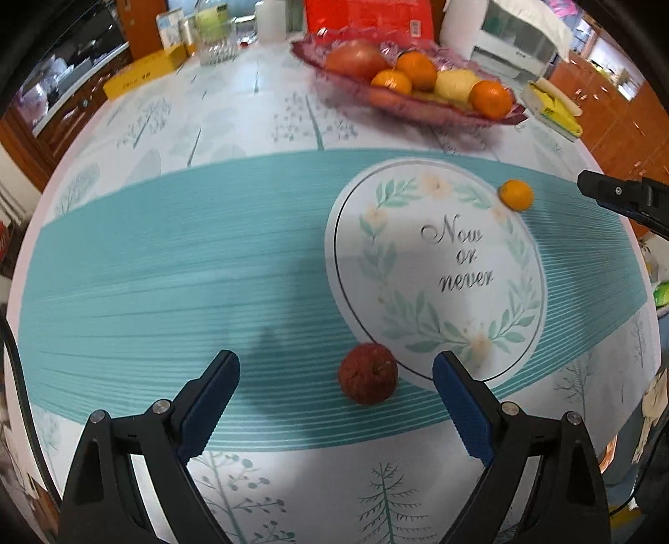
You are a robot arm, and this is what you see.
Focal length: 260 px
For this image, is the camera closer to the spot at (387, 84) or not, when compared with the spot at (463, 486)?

No

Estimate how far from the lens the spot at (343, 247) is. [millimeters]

Roughly 175 millimetres

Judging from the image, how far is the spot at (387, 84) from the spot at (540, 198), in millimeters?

Roughly 216 millimetres

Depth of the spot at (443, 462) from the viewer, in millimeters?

Roughly 127 millimetres

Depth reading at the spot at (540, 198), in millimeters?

Roughly 218 millimetres

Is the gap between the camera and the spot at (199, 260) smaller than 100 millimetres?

No

